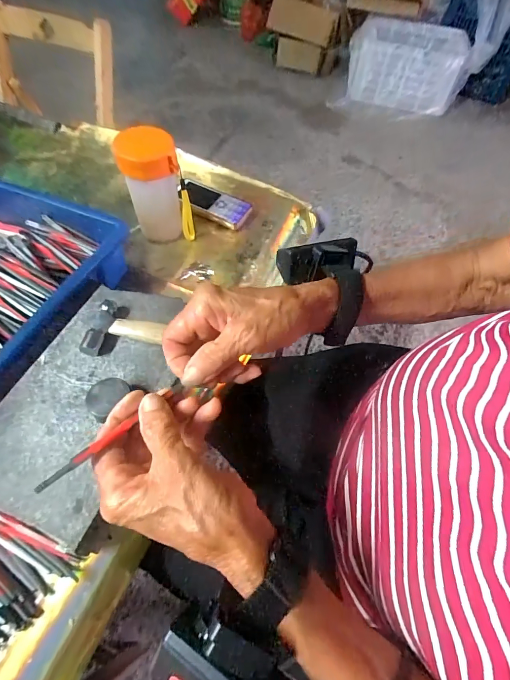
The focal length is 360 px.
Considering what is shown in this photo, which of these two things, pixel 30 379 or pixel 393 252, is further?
pixel 393 252

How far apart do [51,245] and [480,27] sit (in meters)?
2.245

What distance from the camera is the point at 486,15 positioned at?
5.549 feet

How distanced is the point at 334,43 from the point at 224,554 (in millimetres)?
2350

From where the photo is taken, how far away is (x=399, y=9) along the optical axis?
1.789 metres

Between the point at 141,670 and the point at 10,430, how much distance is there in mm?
623

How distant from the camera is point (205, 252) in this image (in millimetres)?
530

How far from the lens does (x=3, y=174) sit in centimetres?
59.8

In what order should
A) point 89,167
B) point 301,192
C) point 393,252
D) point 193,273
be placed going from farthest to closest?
point 301,192 > point 393,252 > point 89,167 > point 193,273

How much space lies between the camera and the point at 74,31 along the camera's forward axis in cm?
96.4

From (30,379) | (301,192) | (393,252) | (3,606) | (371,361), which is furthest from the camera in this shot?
(301,192)

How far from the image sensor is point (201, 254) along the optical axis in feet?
1.727

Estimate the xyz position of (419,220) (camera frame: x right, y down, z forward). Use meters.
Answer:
(0.634, -0.456, 1.375)

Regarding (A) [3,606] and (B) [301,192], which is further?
(B) [301,192]

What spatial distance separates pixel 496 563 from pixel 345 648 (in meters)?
0.088

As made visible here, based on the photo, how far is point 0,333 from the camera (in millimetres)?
380

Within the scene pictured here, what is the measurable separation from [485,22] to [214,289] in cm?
229.4

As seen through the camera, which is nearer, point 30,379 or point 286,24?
point 30,379

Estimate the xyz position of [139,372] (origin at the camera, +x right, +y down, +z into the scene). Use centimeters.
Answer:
(-11.2, 3.3, 35.4)

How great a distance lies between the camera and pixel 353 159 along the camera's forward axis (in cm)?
160.0

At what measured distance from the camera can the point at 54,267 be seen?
43.2cm

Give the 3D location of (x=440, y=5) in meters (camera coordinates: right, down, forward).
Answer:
(0.908, -1.624, 1.785)

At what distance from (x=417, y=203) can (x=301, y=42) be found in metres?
1.141
